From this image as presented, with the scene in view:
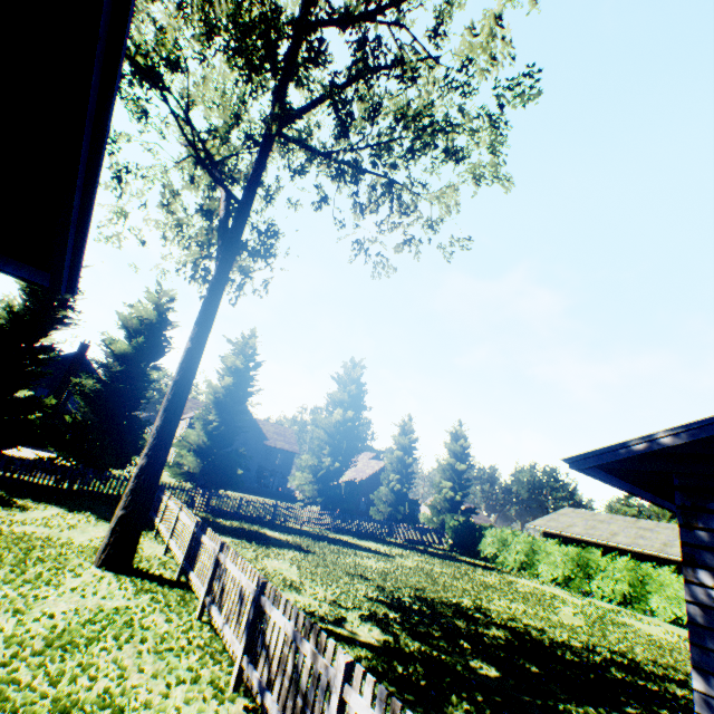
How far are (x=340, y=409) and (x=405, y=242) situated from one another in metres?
16.8

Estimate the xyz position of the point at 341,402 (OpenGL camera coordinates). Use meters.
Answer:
(-1.26, -3.79, -29.92)

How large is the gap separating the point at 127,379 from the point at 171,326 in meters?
4.07

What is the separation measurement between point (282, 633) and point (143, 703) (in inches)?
71.9

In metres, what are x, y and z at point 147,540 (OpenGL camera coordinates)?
(-7.42, -6.51, -12.66)

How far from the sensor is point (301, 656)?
442cm

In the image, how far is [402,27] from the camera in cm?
1049

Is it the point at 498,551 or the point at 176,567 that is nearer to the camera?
the point at 176,567

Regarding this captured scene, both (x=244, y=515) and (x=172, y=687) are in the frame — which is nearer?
(x=172, y=687)

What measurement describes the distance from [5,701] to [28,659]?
0.94 meters

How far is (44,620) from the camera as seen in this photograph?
19.3ft

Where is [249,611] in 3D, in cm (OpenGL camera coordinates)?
(-176, -418, -585)

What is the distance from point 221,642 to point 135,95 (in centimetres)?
1649

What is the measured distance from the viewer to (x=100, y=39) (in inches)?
83.3

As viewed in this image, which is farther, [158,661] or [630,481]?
[630,481]

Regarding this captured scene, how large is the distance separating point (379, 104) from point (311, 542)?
19.6 meters

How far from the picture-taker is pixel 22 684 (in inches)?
173

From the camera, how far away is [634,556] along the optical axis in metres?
24.3

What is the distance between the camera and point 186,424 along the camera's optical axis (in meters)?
44.3

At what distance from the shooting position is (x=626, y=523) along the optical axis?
27.9m

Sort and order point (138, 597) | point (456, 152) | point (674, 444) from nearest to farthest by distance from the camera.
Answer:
point (674, 444) → point (138, 597) → point (456, 152)

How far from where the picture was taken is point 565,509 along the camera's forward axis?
3269cm

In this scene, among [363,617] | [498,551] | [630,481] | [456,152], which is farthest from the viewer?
[498,551]
